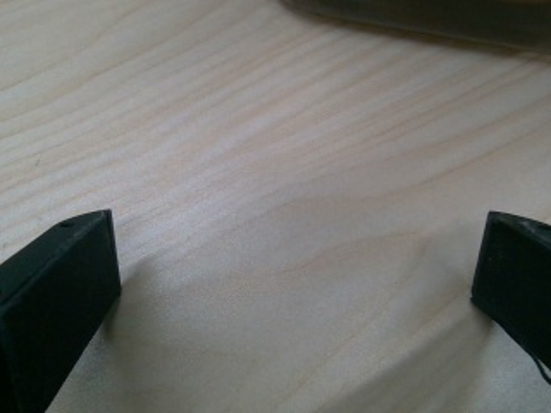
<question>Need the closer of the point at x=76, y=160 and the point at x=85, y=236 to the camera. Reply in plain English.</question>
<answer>Comparing how far the point at x=76, y=160 and the point at x=85, y=236 are from the camera, the nearer is the point at x=85, y=236.</answer>
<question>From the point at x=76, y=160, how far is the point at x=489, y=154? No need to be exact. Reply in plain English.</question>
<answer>Measured in 3D, the distance from the point at x=76, y=160 to the point at x=489, y=154 is 131 millimeters.</answer>
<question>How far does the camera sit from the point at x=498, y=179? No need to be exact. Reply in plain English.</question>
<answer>In camera coordinates, the point at x=498, y=179 has a depth of 115 millimeters.</answer>
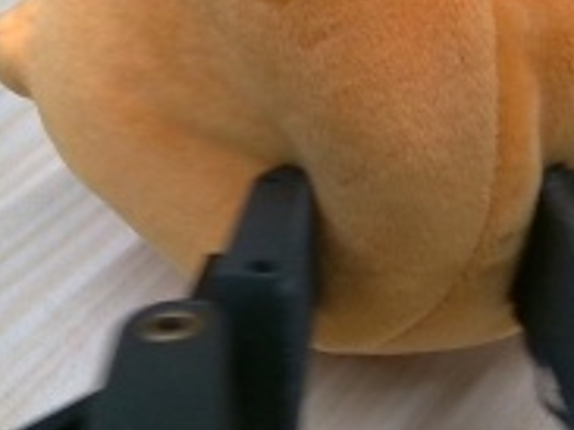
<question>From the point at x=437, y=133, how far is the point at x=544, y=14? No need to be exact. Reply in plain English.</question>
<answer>Measured in 3D, the distance from the point at x=437, y=133 to the point at x=544, y=14 is 20 millimeters.</answer>
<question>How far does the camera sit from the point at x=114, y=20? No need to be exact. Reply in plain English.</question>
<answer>In camera coordinates, the point at x=114, y=20 has a depth of 99 millimeters.</answer>
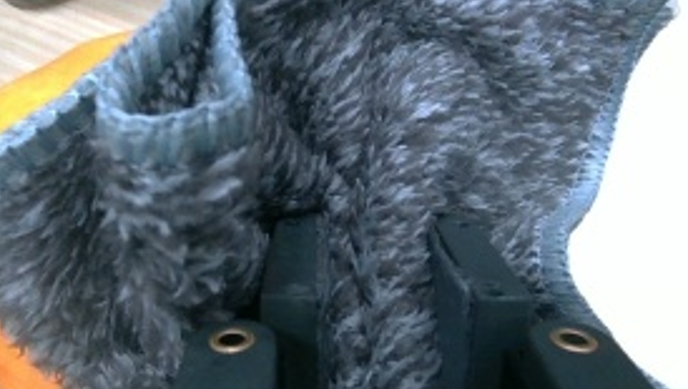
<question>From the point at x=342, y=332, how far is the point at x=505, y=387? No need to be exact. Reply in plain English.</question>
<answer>Measured in 3D, the distance from the point at x=342, y=332 to the point at x=505, y=387 is 31 millimeters.</answer>
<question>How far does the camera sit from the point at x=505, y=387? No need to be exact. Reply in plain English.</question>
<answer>In camera coordinates, the point at x=505, y=387 has a depth of 78 millimeters.</answer>
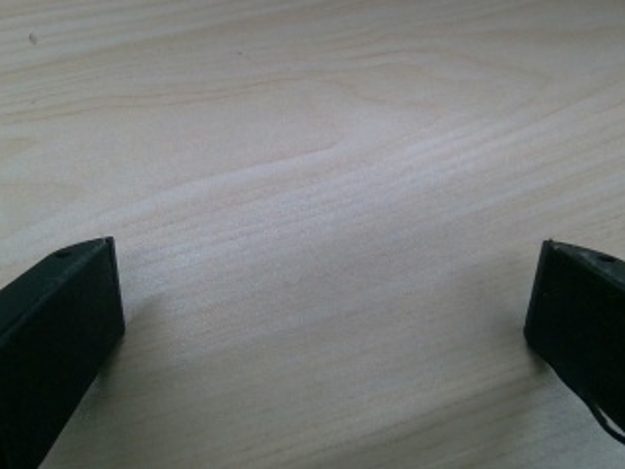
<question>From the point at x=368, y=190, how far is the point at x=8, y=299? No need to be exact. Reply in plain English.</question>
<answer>Measured in 3D, the distance from the point at x=368, y=190 to the point at x=8, y=299 is 86 millimeters.</answer>
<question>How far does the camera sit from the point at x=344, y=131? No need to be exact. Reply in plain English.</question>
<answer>In camera coordinates, the point at x=344, y=131 has a depth of 127 millimeters.</answer>
